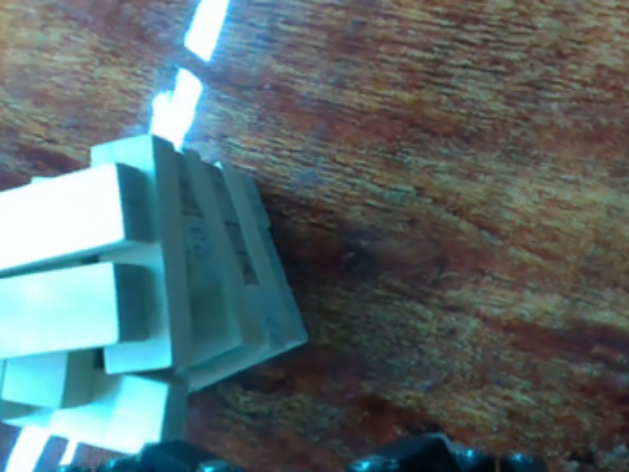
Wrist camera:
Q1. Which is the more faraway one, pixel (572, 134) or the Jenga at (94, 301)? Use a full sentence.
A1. Checking pixel (572, 134) against the Jenga at (94, 301), the farther from the camera turns out to be pixel (572, 134).

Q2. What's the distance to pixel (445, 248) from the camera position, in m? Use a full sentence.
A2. Pixel (445, 248) is at a depth of 0.316 m.

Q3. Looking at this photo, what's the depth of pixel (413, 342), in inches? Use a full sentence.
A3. In this image, the depth of pixel (413, 342) is roughly 12.5 in.

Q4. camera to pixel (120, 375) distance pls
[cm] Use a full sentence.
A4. Along the camera's viewing axis, pixel (120, 375) is 27.8 cm out.

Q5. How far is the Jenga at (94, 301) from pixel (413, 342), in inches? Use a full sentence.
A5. A straight line from the Jenga at (94, 301) to pixel (413, 342) would be 5.0 in long.

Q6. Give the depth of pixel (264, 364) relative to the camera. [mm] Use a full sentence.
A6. The range from the camera to pixel (264, 364) is 340 mm.

